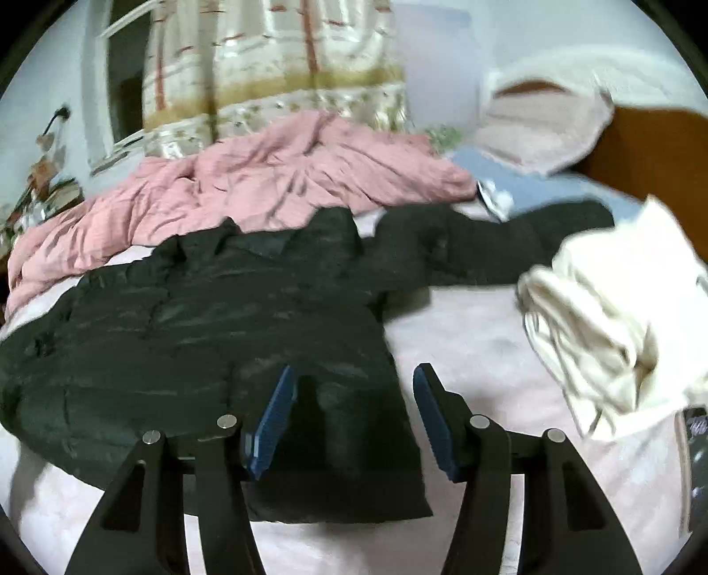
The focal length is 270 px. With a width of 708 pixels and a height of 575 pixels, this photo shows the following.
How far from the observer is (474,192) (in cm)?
49.4

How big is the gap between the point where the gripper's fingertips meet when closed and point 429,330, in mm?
146

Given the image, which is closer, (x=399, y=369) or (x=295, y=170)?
(x=399, y=369)

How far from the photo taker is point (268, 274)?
327 mm

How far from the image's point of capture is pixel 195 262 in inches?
14.67

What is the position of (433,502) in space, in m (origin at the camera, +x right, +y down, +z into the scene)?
(0.050, 0.129, 0.130)

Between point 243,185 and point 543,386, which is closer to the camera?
point 543,386

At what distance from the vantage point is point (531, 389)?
0.613 ft

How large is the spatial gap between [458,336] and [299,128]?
664 mm

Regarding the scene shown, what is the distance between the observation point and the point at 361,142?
498 millimetres

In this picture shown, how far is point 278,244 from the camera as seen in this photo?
38.1cm

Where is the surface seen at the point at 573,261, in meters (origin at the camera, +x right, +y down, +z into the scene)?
(0.199, -0.033, 0.184)

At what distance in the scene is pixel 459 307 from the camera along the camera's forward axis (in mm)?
279

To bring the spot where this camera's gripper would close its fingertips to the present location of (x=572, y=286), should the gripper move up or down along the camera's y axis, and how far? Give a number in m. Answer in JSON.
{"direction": "up", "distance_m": 0.046}

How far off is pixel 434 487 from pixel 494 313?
0.194 metres

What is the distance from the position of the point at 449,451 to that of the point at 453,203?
528mm

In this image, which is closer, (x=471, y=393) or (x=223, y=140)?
(x=471, y=393)

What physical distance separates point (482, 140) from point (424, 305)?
0.651 meters

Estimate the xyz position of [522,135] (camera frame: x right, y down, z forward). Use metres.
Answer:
(0.435, -0.417, 0.504)

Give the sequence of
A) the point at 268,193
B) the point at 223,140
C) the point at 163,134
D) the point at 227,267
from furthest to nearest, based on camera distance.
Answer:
the point at 163,134 → the point at 223,140 → the point at 268,193 → the point at 227,267

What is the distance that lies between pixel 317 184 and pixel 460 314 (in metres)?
0.375

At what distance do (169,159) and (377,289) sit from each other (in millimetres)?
943

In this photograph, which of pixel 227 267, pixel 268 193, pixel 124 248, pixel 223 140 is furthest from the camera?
pixel 223 140

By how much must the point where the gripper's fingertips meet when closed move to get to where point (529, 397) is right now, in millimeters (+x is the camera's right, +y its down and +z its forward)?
(146, 46, 52)

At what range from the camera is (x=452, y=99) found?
96.0cm

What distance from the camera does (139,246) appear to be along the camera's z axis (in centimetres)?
53.1

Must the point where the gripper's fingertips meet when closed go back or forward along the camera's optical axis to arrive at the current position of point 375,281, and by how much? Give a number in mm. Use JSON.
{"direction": "forward", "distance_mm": 107}
